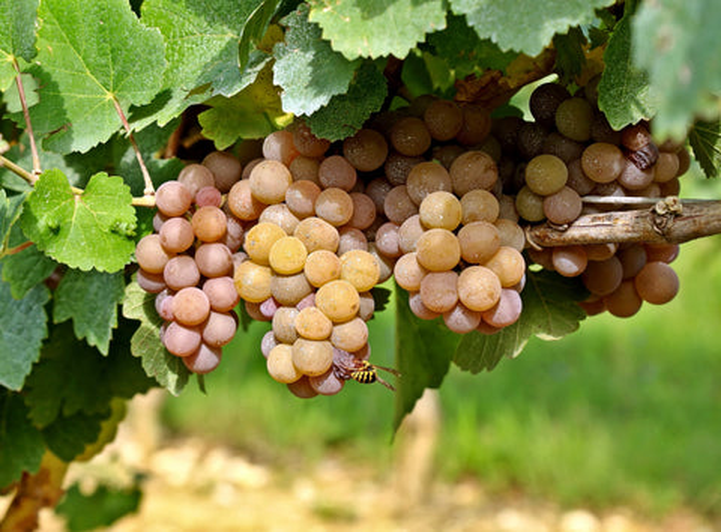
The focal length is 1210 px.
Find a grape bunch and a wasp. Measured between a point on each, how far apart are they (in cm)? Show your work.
Grape bunch: pixel (594, 170), depth ≈ 42.2 cm
Wasp: pixel (365, 373), depth ≈ 41.9 cm
Difference in the image plane ≈ 10.6 cm
Depth difference = 42.2 - 41.9 = 0.3 cm
Straight-line distance = √(difference in the image plane² + depth difference²) = √(10.6² + 0.3²) = 10.6 cm
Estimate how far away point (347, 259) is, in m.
0.42
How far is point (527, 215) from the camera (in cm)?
42.9
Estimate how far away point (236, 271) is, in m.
0.44
